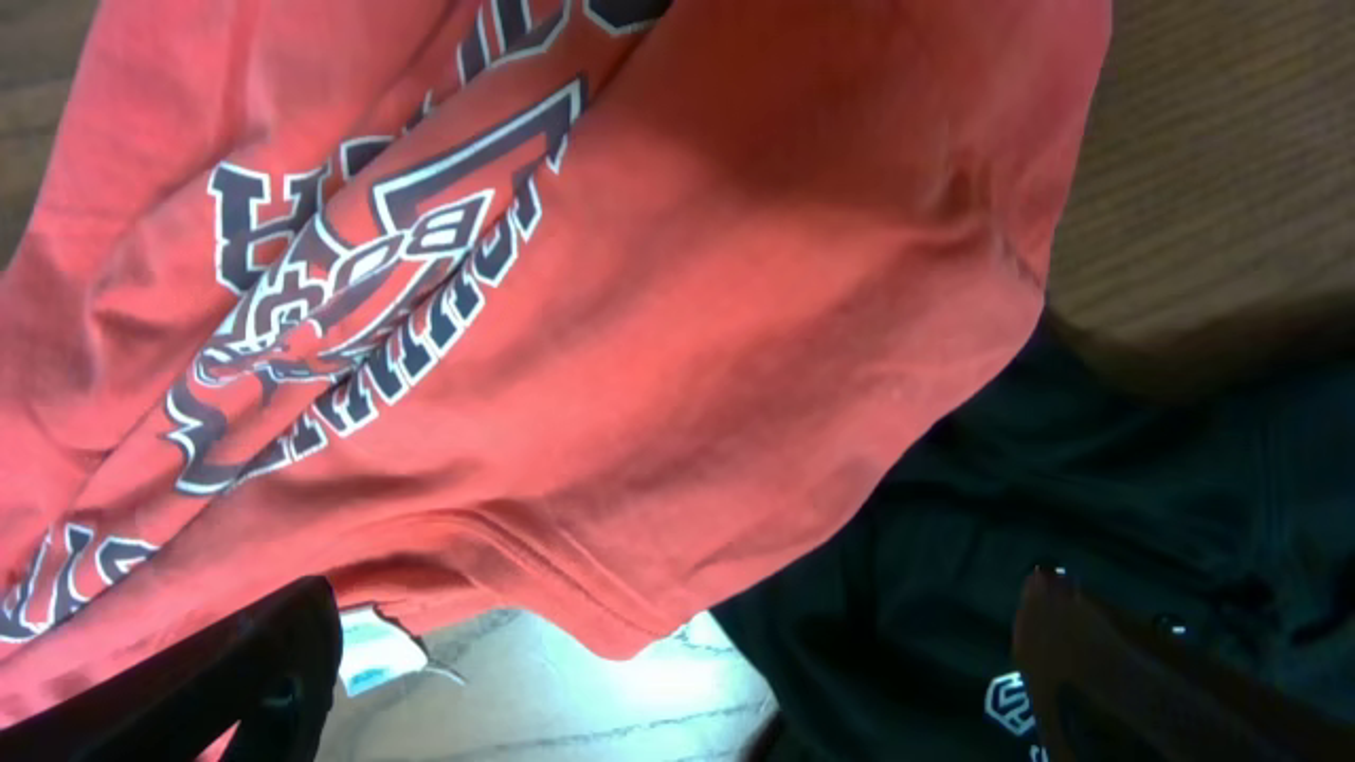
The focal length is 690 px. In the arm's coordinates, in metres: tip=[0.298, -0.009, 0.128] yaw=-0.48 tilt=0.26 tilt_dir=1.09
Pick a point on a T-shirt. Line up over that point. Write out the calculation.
T-shirt: pixel (511, 286)
Spot straight below the gripper: (673, 417)
Error right in the picture ~ -0.050 m
Error up in the picture ~ 0.043 m
Picture right, in the arm's axes = (cos(yaw), sin(yaw)) = (cos(-0.48), sin(-0.48)) = (0.887, -0.462)
Picture up, in the arm's axes = (-sin(yaw), cos(yaw)) = (0.462, 0.887)
Move = error right * picture right + error up * picture up = -0.050 * (0.887, -0.462) + 0.043 * (0.462, 0.887) = (-0.024, 0.061) m
New position = tip + move = (0.298, -0.009) + (-0.024, 0.061) = (0.274, 0.052) m
Length of the move = sqrt((-0.024)**2 + 0.061**2) = 0.066 m
Already lined up (within 0.02 m)? 0.066 >= 0.02, so no
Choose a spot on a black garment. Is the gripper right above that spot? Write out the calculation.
Black garment: pixel (1178, 500)
Spot straight below the gripper: (673, 417)
Error right in the picture ~ 0.171 m
Error up in the picture ~ -0.028 m
Picture right, in the arm's axes = (cos(yaw), sin(yaw)) = (cos(-0.48), sin(-0.48)) = (0.887, -0.462)
Picture up, in the arm's axes = (-sin(yaw), cos(yaw)) = (0.462, 0.887)
Move = error right * picture right + error up * picture up = 0.171 * (0.887, -0.462) + (-0.028) * (0.462, 0.887) = (0.139, -0.104) m
New position = tip + move = (0.298, -0.009) + (0.139, -0.104) = (0.437, -0.113) m
Length of the move = sqrt(0.139**2 + (-0.104)**2) = 0.174 m
Lined up (within 0.02 m)? 0.174 >= 0.02, so no
